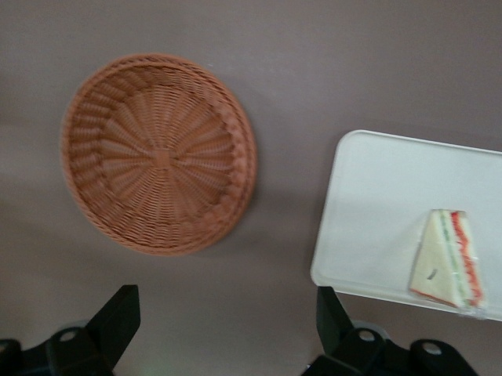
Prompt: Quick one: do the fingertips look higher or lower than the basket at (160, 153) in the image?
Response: Lower

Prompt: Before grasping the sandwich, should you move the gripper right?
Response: Yes

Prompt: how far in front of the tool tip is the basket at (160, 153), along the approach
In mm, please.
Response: 331 millimetres

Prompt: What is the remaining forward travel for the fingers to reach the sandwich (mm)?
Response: 274 millimetres

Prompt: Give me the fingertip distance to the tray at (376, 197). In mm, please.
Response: 378 millimetres

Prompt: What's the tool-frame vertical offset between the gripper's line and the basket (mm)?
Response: Up: 59 millimetres

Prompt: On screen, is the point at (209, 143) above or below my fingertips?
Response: Above

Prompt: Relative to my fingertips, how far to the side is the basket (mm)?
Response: Left: 132 millimetres

